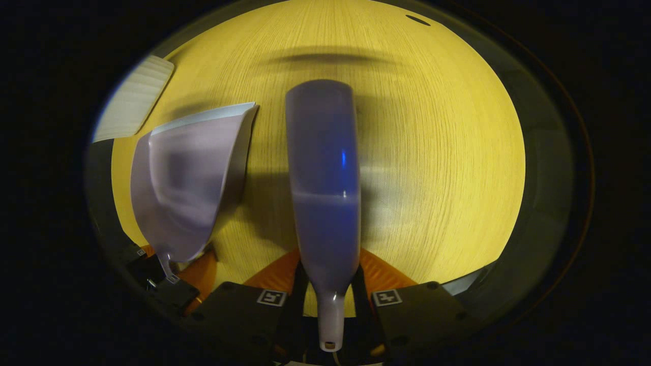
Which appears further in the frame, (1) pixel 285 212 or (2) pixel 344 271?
(1) pixel 285 212

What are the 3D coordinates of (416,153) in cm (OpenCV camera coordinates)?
(8.3, -4.5, 12.5)

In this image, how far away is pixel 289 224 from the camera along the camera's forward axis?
0.151 meters

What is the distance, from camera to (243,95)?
0.113 metres

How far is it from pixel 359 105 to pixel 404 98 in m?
0.044

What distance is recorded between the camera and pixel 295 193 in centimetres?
8.7

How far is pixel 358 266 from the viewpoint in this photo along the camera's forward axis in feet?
0.339

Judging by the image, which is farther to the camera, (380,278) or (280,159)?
(280,159)

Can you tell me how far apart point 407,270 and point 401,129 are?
171 millimetres

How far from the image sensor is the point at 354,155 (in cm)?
8.0

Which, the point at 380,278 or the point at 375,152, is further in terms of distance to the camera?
the point at 375,152

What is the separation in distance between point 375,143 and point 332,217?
0.271ft

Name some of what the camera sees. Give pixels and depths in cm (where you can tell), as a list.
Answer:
- dustpan (183,183)
- lilac broom (323,168): 7.7 cm
- bin (132,98)

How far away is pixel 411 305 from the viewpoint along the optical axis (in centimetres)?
5.3

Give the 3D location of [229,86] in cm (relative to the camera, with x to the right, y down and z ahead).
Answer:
(-9.0, -12.5, 10.9)

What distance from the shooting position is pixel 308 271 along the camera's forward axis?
0.100 metres

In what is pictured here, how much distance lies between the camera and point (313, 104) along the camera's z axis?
7.0 cm
